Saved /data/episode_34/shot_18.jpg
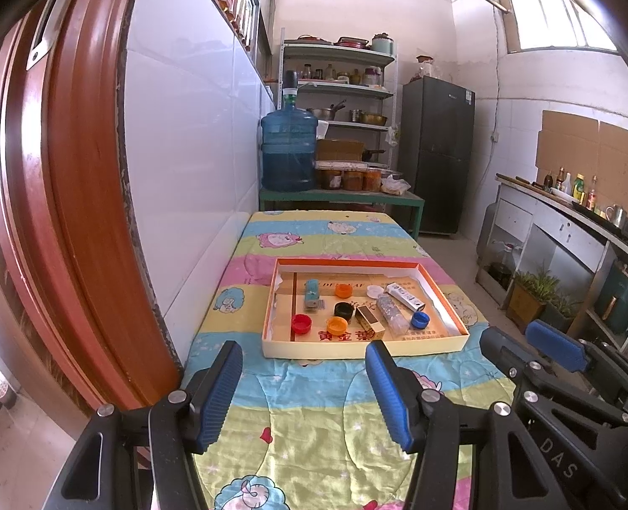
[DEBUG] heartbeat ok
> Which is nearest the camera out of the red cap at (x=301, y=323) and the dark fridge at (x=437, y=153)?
The red cap.
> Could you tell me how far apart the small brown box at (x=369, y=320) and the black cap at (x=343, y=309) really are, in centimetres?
5.1 cm.
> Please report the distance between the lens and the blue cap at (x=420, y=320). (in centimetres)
39.2 cm.
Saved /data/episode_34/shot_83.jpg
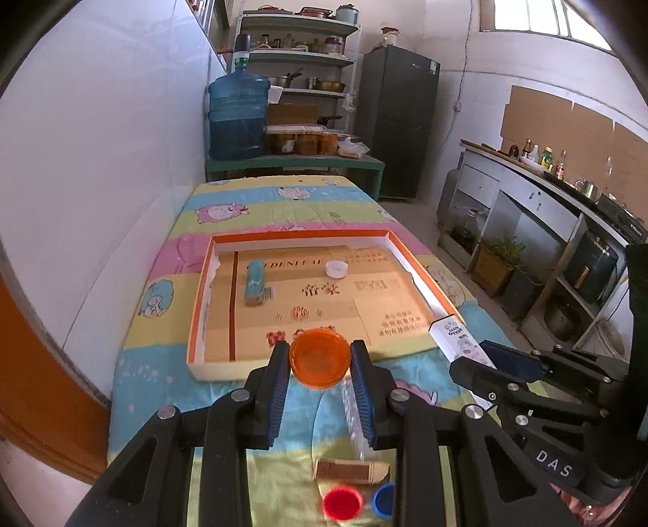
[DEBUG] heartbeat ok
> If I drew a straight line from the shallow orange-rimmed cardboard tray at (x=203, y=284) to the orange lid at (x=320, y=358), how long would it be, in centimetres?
21.6 cm.
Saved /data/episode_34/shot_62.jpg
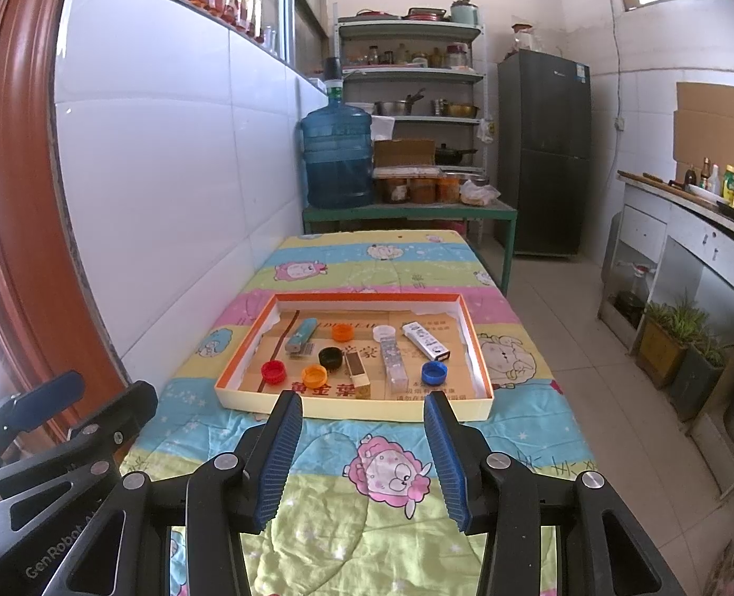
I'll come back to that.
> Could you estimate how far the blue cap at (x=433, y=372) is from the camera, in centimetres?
37.7 cm.
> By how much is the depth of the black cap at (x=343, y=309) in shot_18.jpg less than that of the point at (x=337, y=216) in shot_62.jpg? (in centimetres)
77.0 cm.
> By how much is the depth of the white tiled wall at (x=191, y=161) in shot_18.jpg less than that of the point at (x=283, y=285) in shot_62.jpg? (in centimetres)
28.8 cm.
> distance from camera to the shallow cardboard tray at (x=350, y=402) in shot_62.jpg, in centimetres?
30.9 cm.
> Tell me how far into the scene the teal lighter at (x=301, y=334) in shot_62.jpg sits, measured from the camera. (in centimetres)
43.7 cm.
